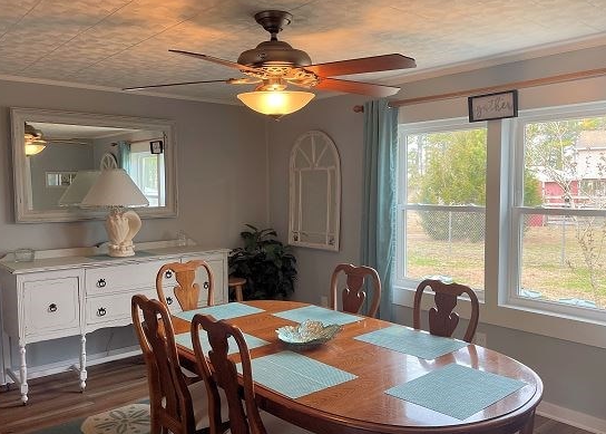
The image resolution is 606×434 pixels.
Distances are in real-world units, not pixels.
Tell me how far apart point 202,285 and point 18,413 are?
1523mm

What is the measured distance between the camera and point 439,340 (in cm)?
244

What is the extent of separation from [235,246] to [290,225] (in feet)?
1.84

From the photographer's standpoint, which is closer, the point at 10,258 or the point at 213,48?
the point at 213,48

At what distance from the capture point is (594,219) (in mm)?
3176

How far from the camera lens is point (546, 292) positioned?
11.1 feet

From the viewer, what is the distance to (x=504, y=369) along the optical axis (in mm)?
2040

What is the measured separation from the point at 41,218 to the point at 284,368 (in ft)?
9.02

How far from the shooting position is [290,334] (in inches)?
96.6

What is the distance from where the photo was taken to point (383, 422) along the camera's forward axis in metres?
1.61

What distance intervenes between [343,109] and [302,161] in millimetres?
656

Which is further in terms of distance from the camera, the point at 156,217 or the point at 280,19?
the point at 156,217

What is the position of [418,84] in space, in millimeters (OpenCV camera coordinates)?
(841, -966, 3924)

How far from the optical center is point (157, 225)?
15.2ft

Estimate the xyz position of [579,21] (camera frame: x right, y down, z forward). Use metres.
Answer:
(1.35, -0.95, 2.61)

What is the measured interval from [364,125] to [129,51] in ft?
6.06

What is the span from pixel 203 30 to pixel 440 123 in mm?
1957

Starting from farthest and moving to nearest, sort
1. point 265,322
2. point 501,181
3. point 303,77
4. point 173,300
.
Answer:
1. point 173,300
2. point 501,181
3. point 265,322
4. point 303,77

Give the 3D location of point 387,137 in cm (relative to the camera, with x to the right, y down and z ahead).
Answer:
(63, -59, 402)

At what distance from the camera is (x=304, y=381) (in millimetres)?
1941

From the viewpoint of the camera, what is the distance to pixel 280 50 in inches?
86.9

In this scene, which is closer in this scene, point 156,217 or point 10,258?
point 10,258

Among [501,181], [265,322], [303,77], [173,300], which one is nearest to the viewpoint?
[303,77]
